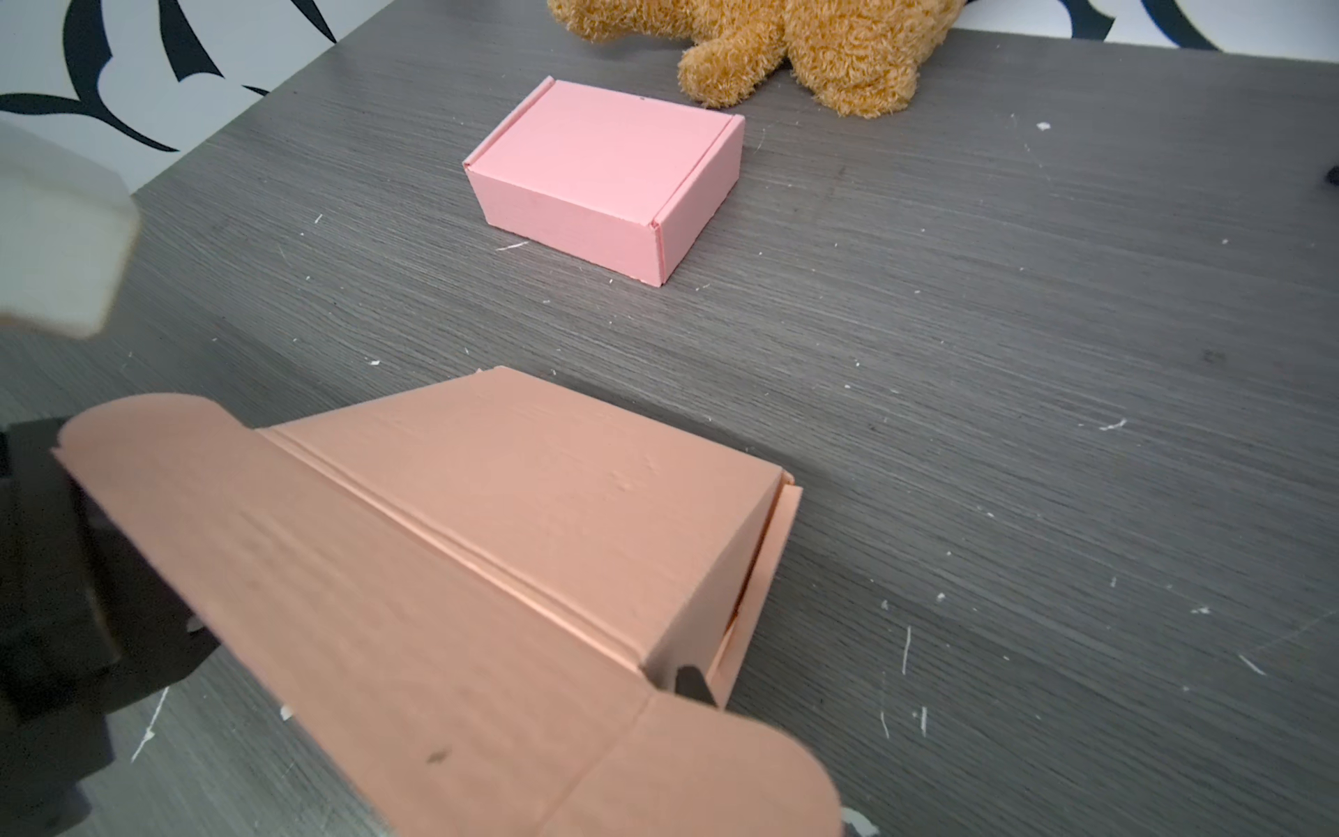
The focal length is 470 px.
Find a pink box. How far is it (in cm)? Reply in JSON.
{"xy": [607, 172], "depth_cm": 28.3}
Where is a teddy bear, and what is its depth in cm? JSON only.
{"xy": [858, 47], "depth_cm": 30.6}
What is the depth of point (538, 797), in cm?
6.4
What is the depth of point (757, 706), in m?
0.177
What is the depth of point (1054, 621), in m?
0.176
